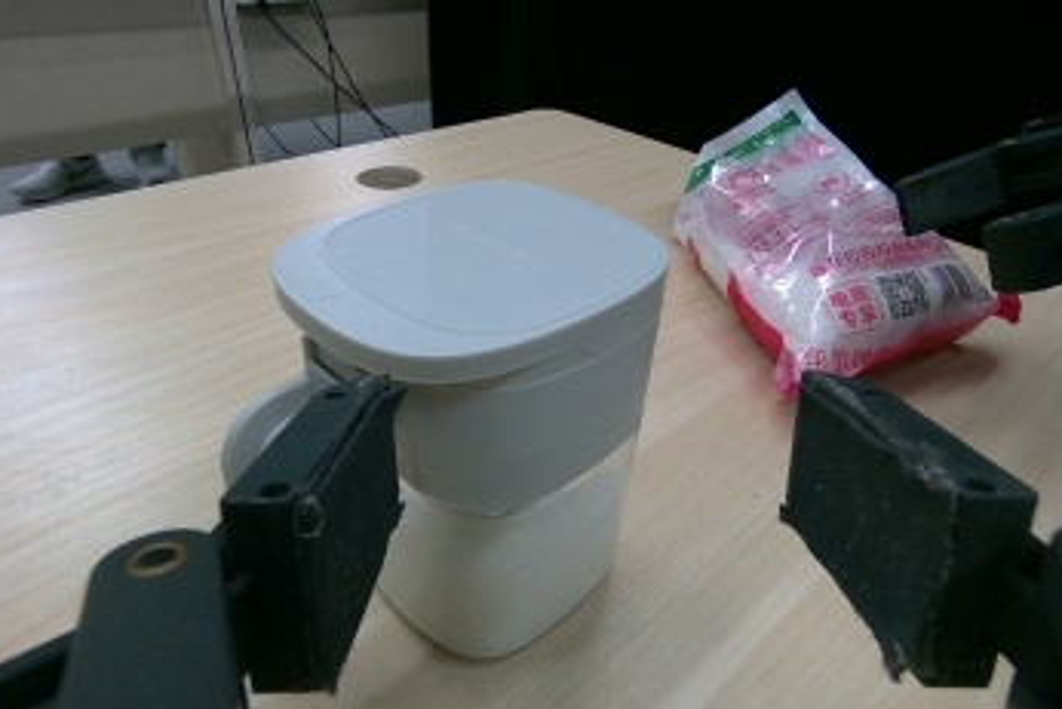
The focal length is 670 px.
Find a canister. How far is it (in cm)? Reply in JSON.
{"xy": [486, 382], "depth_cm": 13.4}
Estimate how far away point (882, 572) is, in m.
0.079
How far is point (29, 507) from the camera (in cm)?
23.0
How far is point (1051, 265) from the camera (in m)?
0.191
